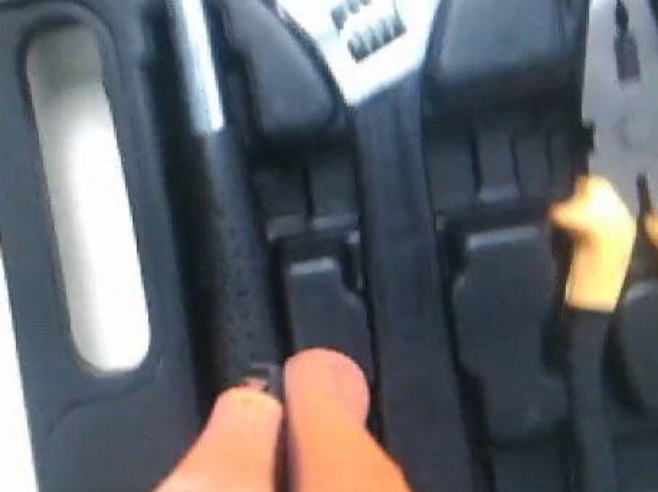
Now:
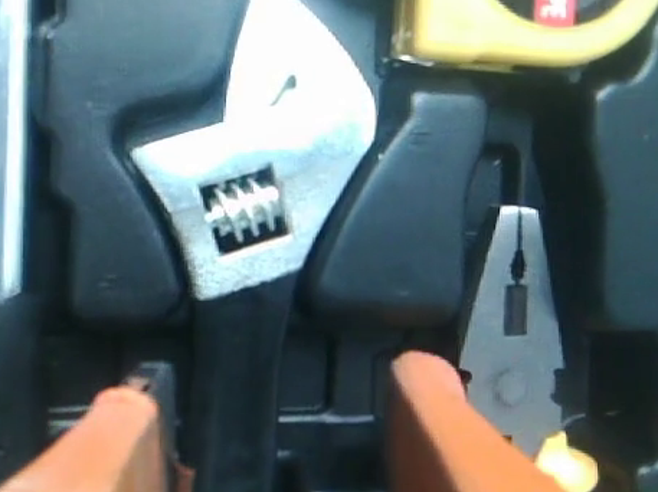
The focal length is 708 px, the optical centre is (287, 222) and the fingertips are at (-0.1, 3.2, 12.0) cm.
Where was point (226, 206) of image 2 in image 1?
[353, 21]
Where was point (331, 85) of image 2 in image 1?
out of view
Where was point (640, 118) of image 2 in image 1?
out of view
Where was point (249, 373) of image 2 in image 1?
[397, 153]
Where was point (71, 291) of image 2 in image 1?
[257, 115]
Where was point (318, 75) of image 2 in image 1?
out of view
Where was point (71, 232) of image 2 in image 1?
[248, 72]
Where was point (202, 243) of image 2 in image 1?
[341, 58]
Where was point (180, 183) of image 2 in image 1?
[315, 12]
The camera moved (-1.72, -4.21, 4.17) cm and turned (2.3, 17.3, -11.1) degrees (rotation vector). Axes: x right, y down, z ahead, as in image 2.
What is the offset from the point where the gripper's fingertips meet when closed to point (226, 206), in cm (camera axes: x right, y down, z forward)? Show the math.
In image 1: (353, 21)
Lens distortion: small
With the camera's turn undone = (353, 21) rotated by (-2.3, -17.3, 11.1) degrees = (174, 45)
Shift in y = 45 - 206 = -161 px
Pixels from centre = 45 - 222 = -177 px
Depth = (focal length * move down - pixels from centre * move ahead) / shift = (708 * (-4.21) - (-177) * 4.17) / (-161) = (-2980.68 - (-738.09)) / (-161) = -2242.59 / (-161) = 13.9 cm
Right of the camera = (x - centre x) * depth / focal length = (226 - 287) * 13.9 / 708 = -1.2 cm
Down from the camera = (y - centre y) * depth / focal length = (206 - 222) * 13.9 / 708 = -0.3 cm
From the fingertips = (right, down, depth) - fingertips = (-1.2, -0.3, 13.9) - (-0.1, 3.2, 12.0) = (-1.1, -3.5, 1.9) cm
Would the fingertips close on that exact spot? no
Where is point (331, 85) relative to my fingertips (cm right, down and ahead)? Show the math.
In image 1: out of view, so can't triangulate
Depth ~ 14.5 cm
Right of the camera = (x - centre x) * depth / focal length = (331 - 287) * 14.5 / 708 = 0.9 cm
Down from the camera = (y - centre y) * depth / focal length = (85 - 222) * 14.5 / 708 = -2.8 cm
From the fingertips = (right, down, depth) - fingertips = (0.9, -2.8, 14.5) - (-0.1, 3.2, 12.0) = (1.0, -6.0, 2.5) cm
Would the fingertips close on that exact spot? no
